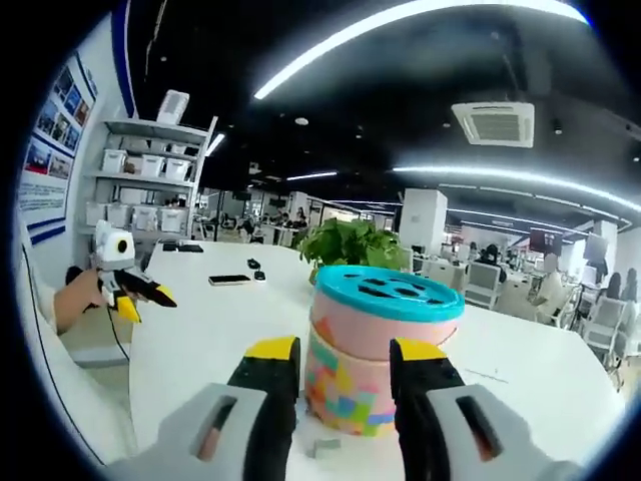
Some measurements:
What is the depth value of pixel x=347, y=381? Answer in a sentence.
From the viewpoint of this photo, pixel x=347, y=381 is 0.19 m away.
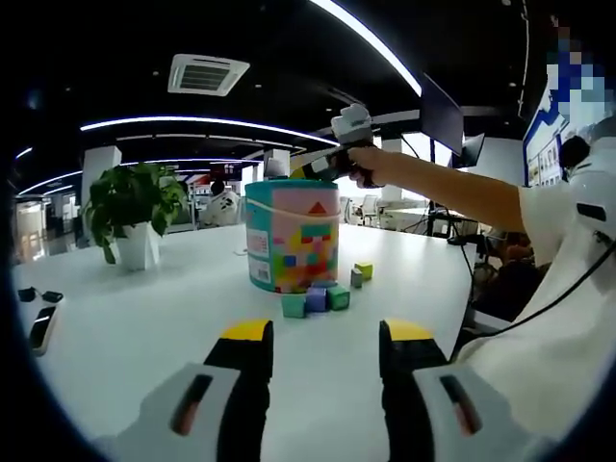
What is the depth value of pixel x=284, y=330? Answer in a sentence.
From the viewpoint of this photo, pixel x=284, y=330 is 0.25 m away.
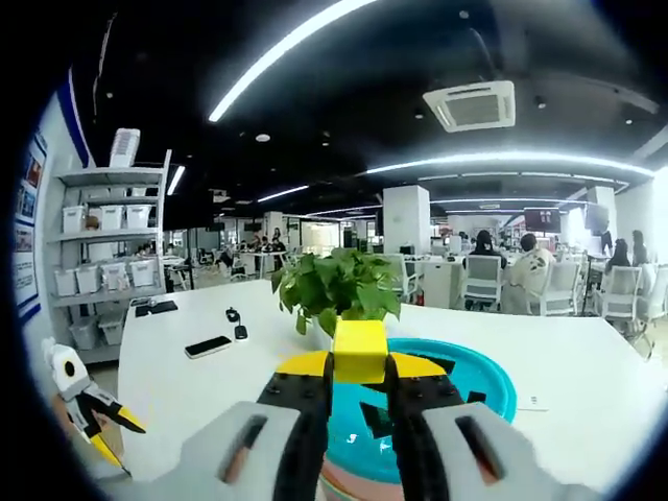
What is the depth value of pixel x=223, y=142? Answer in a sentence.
From the viewpoint of this photo, pixel x=223, y=142 is 2.68 m away.
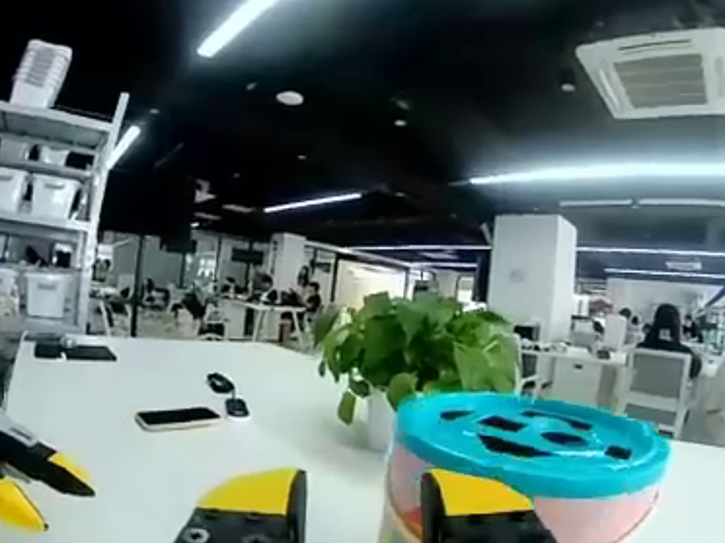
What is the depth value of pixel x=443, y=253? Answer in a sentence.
From the viewpoint of this photo, pixel x=443, y=253 is 5.44 m away.
